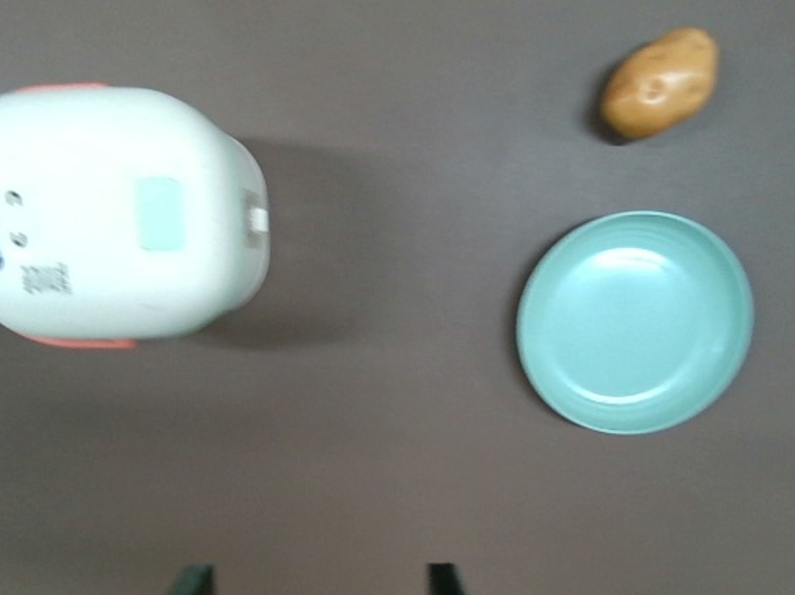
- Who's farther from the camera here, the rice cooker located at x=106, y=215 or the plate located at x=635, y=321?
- The plate
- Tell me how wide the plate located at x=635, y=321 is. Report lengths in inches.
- 8.1 inches
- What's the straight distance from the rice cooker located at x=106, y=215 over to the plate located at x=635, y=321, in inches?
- 17.3 inches
